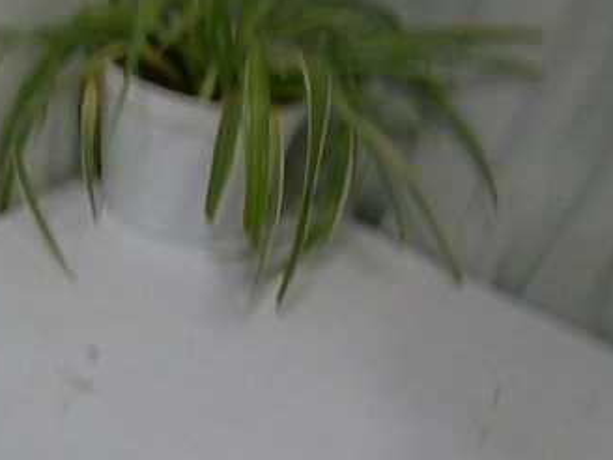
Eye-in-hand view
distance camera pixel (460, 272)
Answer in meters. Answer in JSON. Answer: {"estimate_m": 0.690}
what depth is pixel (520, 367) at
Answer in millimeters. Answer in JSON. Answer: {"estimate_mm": 603}
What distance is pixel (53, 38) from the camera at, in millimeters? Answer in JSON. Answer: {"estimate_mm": 522}
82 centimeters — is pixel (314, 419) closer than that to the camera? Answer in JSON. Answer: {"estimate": true}
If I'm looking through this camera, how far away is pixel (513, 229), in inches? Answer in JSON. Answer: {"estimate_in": 25.7}
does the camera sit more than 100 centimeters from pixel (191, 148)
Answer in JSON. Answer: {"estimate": false}
